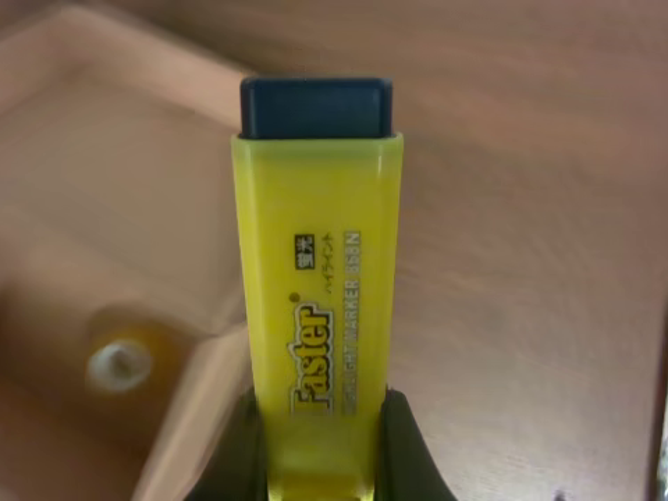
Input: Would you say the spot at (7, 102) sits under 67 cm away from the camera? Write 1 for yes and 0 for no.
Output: 1
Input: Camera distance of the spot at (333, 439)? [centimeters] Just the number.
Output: 7.0
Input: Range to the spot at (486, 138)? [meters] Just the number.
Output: 0.306
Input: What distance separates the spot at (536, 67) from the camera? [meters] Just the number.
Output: 0.304
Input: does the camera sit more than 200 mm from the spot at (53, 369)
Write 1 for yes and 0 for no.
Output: 1
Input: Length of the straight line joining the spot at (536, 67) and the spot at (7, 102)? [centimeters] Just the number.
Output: 38.4
